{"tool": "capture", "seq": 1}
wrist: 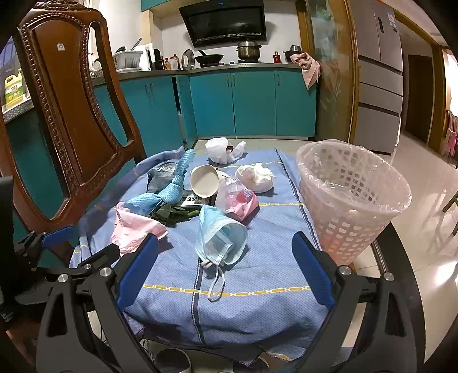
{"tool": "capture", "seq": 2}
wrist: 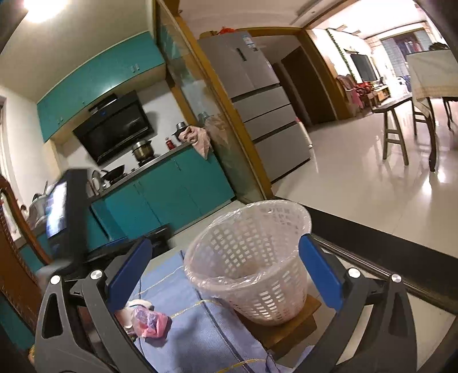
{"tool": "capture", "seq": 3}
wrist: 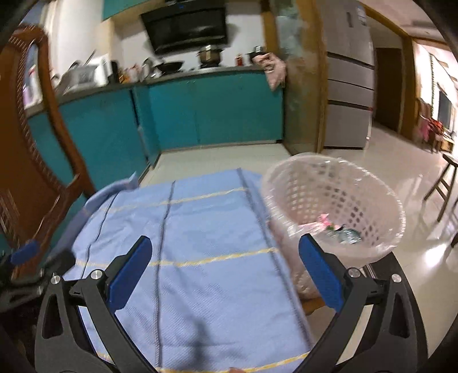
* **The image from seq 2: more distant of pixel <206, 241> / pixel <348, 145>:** pixel <348, 145>
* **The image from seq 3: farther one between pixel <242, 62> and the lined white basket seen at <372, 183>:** pixel <242, 62>
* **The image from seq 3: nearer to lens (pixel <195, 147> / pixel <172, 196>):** pixel <172, 196>
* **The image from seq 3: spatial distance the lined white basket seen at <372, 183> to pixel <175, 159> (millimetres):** 1567
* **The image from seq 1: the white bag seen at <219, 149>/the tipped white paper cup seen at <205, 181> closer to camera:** tipped white paper cup
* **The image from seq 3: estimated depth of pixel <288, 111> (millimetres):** 1405
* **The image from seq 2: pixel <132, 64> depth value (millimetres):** 1429
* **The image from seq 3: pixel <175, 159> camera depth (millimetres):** 1609
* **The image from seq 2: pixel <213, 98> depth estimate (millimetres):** 1097
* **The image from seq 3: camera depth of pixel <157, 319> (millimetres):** 154
